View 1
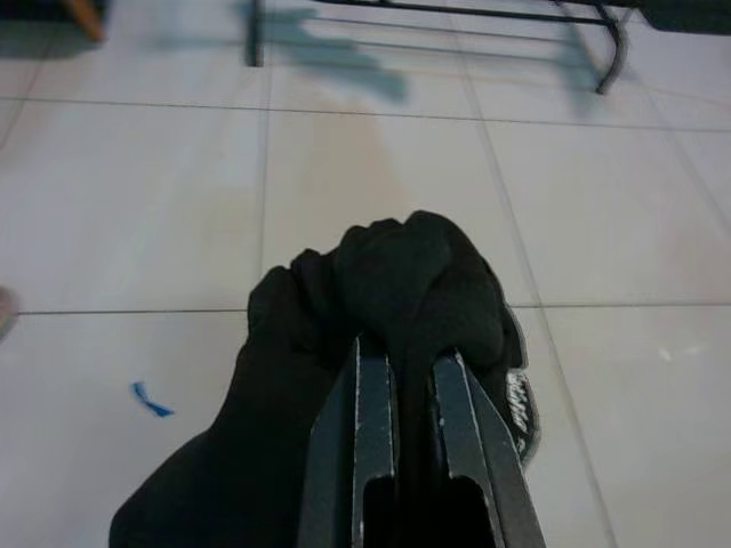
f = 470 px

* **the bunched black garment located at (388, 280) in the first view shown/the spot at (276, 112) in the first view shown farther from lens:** The spot at (276, 112) in the first view shown.
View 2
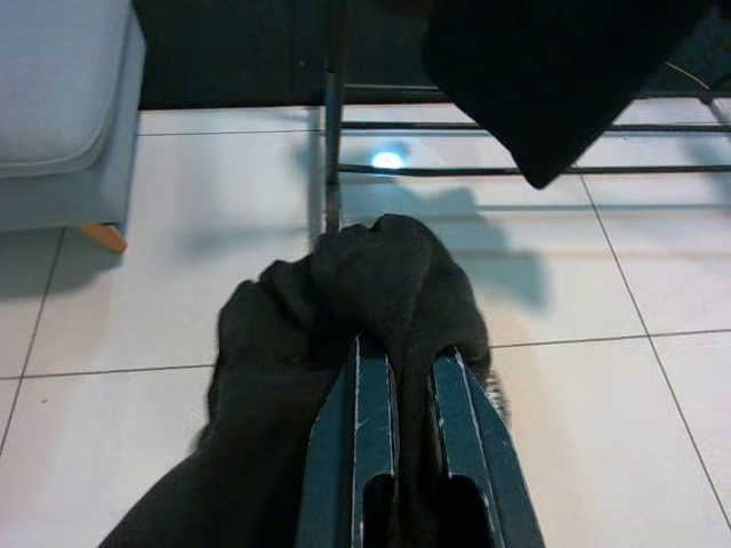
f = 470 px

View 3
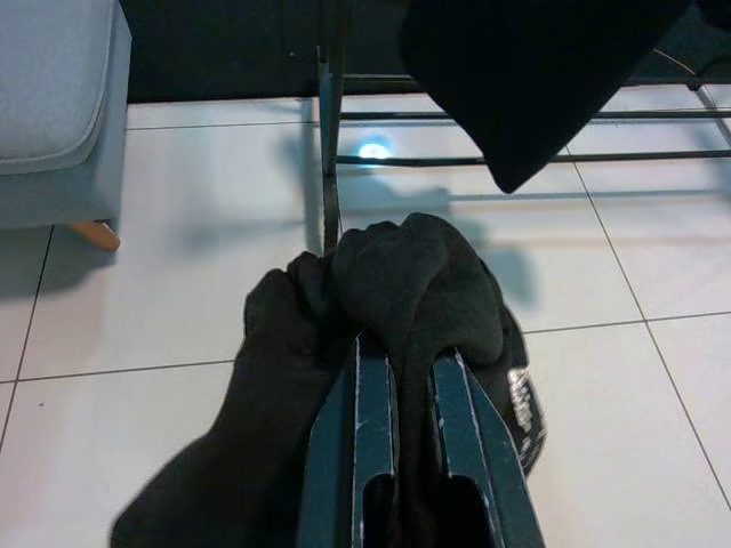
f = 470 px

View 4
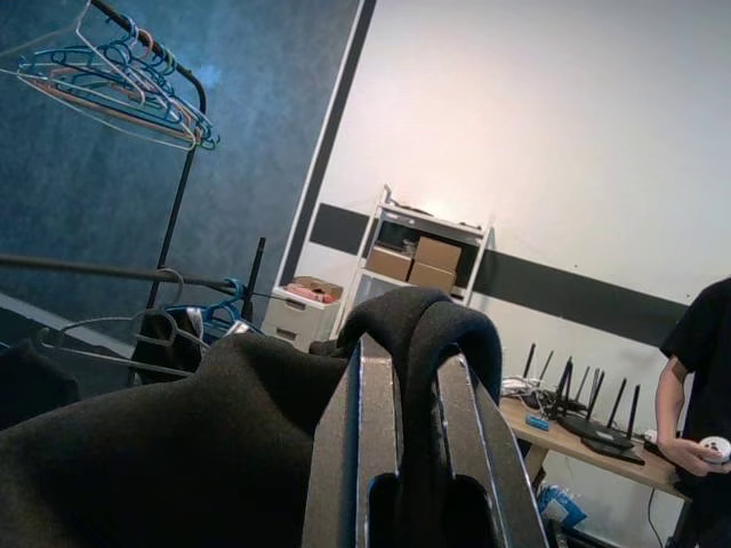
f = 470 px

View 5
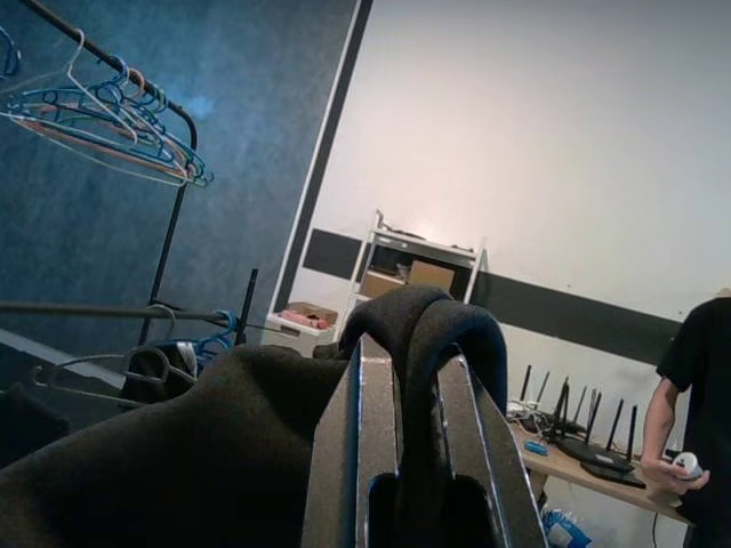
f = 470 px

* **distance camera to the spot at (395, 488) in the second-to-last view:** 6.9 centimeters.
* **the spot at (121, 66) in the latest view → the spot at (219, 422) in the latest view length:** 111.2 centimeters.
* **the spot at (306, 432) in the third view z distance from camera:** 10.1 centimeters.
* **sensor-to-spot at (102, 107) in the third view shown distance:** 63.3 centimeters.
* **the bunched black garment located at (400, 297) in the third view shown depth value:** 9.6 centimeters.
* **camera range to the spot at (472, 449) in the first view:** 6.9 centimeters.
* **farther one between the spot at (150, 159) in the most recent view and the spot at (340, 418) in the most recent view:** The spot at (150, 159) in the most recent view.
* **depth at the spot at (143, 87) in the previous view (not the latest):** 99.5 centimeters.
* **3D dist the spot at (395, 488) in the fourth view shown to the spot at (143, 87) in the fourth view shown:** 113.4 centimeters.
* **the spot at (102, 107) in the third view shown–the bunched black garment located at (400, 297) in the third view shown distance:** 69.3 centimeters.
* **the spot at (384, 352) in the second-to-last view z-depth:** 9.1 centimeters.
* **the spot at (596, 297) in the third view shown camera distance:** 89.0 centimeters.
